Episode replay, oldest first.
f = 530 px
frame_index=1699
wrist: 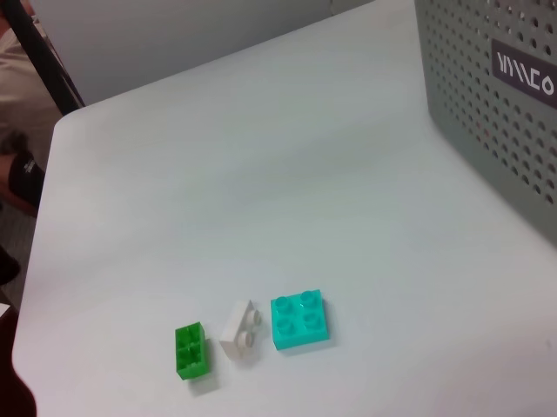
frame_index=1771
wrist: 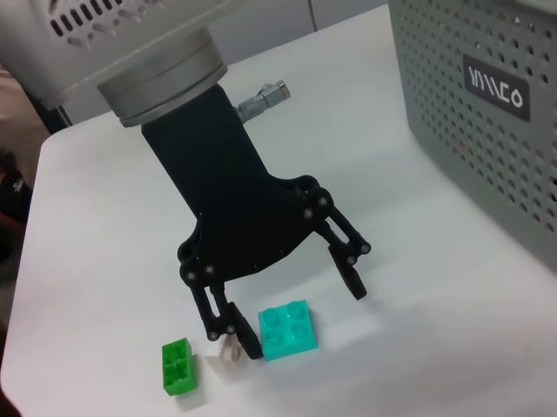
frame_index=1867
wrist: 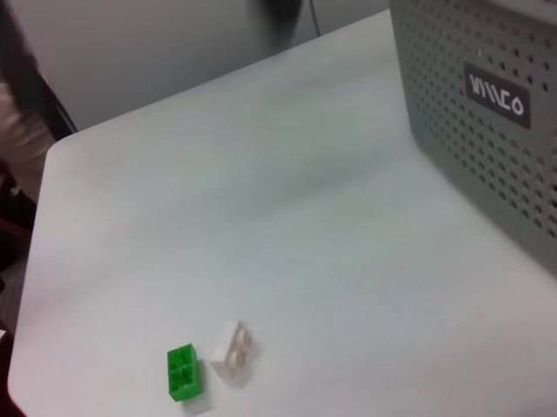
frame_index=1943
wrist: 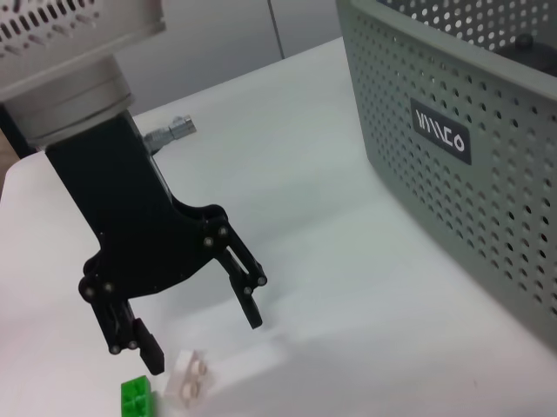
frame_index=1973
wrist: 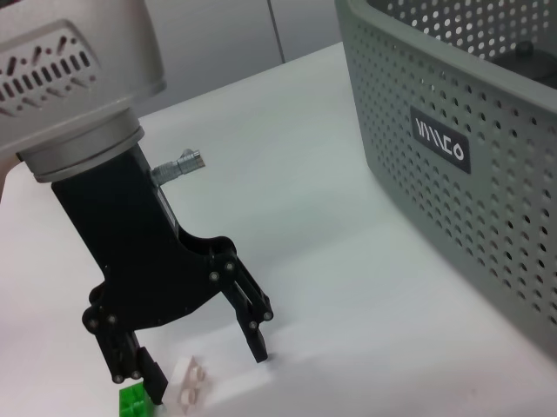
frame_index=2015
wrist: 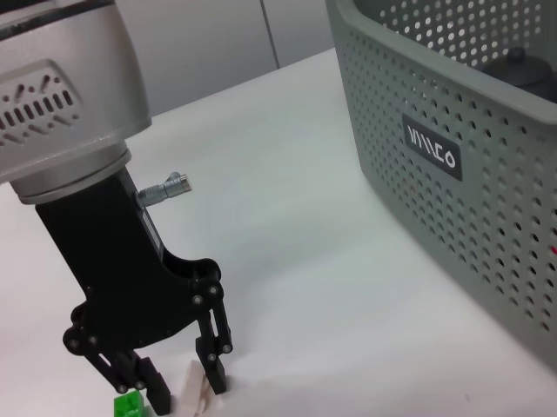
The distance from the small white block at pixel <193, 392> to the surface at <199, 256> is 5 in.
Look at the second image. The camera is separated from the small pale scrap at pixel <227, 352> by 12 in.
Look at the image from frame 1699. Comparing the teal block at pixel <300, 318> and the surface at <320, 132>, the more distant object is the surface at <320, 132>.
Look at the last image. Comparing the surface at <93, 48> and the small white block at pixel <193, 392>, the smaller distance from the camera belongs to the surface at <93, 48>.
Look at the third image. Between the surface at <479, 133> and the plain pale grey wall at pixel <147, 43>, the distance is 22 in.
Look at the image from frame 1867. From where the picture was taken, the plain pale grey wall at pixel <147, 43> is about 29 in away.
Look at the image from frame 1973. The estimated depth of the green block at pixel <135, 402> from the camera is 13 in.
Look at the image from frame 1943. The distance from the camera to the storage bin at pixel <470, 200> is 12 in.
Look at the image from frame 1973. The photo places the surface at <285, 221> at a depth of 17 in.
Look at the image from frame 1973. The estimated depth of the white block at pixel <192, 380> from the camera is 13 in.
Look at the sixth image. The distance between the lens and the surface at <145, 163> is 23 in.
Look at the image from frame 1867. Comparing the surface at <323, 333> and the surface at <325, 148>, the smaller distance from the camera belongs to the surface at <323, 333>.
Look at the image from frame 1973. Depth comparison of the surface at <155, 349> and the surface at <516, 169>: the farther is the surface at <155, 349>.
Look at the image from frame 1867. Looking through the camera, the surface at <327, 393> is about 12 in away.
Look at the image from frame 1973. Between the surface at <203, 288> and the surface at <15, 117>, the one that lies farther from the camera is the surface at <203, 288>.
